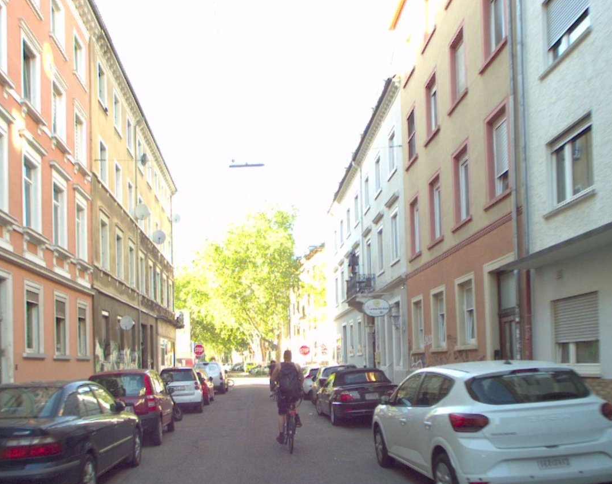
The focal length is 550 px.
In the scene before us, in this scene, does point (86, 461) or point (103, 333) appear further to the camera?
point (103, 333)

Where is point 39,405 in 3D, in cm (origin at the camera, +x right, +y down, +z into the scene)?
(-296, 175, 569)

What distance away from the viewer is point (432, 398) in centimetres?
633

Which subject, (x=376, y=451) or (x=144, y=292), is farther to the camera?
(x=144, y=292)

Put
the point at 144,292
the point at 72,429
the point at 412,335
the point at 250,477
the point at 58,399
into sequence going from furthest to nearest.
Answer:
1. the point at 144,292
2. the point at 412,335
3. the point at 250,477
4. the point at 58,399
5. the point at 72,429

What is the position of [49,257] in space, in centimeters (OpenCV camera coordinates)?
(-776, 44, 1628)

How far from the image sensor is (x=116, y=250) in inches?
963

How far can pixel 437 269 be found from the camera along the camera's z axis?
1792cm

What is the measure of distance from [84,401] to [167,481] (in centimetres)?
163

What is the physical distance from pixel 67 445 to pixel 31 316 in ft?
37.5

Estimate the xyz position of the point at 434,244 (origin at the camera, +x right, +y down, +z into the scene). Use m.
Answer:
(3.92, 0.16, 18.10)

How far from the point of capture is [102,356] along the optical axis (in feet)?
69.5

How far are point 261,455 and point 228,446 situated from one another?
49.2 inches

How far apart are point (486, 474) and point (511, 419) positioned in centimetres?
58

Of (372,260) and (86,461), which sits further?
(372,260)

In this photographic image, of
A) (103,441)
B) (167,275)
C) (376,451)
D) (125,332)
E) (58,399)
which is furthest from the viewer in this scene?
(167,275)

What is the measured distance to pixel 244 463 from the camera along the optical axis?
783 centimetres

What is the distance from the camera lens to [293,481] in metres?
6.67

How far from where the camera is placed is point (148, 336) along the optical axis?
30.5m

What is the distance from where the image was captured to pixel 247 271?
3015 inches

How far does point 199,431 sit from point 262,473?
17.9 ft

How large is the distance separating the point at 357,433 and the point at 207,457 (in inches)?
165

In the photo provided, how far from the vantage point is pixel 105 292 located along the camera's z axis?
2196 cm
